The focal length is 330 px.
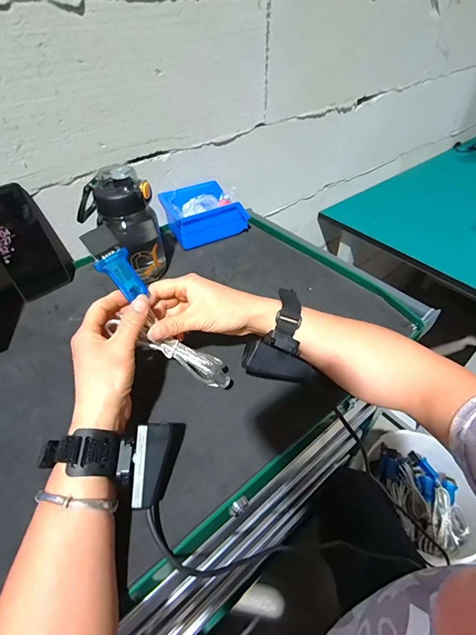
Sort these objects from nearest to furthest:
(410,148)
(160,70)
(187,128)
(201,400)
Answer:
(201,400) → (160,70) → (187,128) → (410,148)

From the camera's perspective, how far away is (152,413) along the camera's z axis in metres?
0.385

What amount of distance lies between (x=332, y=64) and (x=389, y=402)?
2.377 feet

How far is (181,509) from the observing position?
313 millimetres

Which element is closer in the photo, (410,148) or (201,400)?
(201,400)

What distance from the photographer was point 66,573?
229 millimetres

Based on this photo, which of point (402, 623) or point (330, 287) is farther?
point (330, 287)

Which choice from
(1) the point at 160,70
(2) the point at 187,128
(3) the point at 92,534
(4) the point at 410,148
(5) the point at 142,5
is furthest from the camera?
(4) the point at 410,148

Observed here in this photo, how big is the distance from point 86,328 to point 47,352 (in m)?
0.177

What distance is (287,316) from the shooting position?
368 millimetres

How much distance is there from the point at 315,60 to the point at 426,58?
1.481 ft

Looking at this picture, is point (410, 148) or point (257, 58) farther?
point (410, 148)

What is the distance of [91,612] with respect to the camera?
0.225 m

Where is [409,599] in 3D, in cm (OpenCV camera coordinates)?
(14.0, 22.9, 27.2)

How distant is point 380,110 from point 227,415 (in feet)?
3.063

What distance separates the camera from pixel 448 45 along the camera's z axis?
92.4 centimetres

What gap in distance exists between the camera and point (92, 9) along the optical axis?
16.71 inches

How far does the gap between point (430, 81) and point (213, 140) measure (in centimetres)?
76.9

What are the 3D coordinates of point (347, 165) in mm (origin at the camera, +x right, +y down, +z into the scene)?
(308, -426, 937)

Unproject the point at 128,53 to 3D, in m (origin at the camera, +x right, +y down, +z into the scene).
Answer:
(-0.157, -0.375, 0.476)

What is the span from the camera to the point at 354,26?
2.333ft

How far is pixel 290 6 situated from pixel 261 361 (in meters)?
0.642

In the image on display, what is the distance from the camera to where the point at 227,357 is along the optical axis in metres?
0.442
